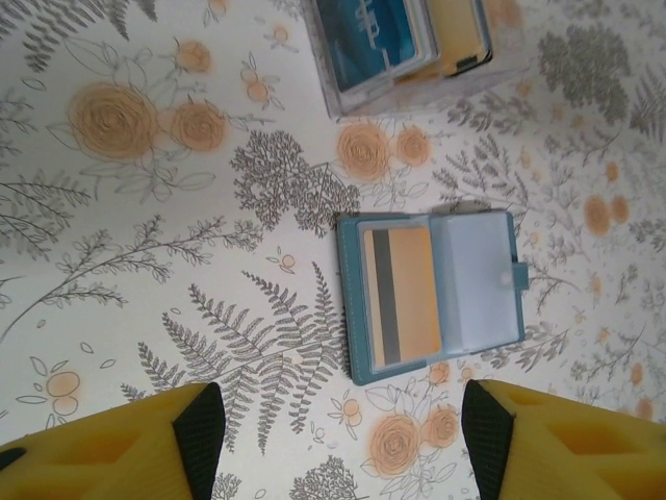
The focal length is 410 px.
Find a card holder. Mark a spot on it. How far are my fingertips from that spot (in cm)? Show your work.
Where the fingertips would meet: at (344, 399), depth ≈ 9.4 cm
Card holder: at (433, 283), depth ≈ 27.8 cm
Ahead = object depth − fingertip depth = 27.8 − 9.4 = 18.4 cm
Right of the fingertips ≈ 6.4 cm
Down from the fingertips ≈ -1.2 cm
Total distance = √(ahead² + right² + down²) = √(18.4² + 6.4² + (-1.2)²) = 19.5 cm
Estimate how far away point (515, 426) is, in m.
0.068
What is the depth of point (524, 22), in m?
0.360
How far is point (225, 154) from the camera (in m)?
0.229
